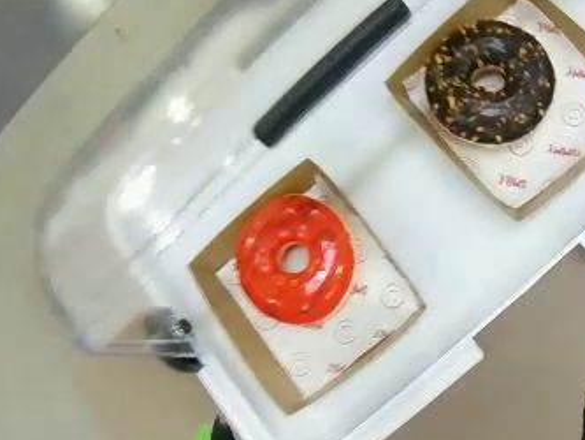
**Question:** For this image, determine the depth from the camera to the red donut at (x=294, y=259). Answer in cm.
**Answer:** 46.3

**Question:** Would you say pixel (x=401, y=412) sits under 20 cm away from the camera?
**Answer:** No

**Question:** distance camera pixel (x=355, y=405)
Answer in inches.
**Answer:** 17.3

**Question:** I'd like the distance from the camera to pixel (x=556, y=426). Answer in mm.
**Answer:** 404

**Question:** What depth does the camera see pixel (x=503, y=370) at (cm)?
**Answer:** 42.4

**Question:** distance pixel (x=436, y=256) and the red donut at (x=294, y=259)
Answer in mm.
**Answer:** 103

